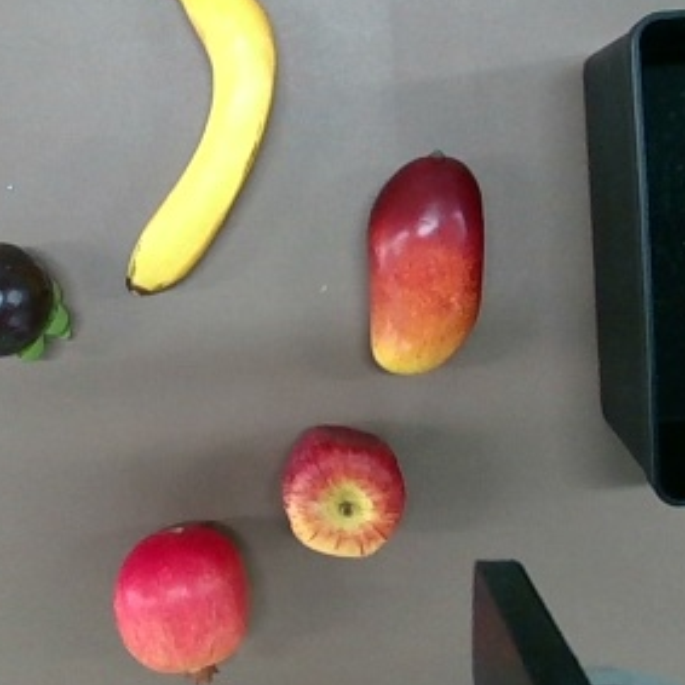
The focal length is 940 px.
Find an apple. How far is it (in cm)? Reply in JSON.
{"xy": [344, 490], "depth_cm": 49.9}
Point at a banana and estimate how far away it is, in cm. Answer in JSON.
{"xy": [214, 127], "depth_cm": 50.7}
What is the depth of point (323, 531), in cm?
49.8
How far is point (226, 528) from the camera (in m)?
0.563
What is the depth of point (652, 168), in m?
0.542
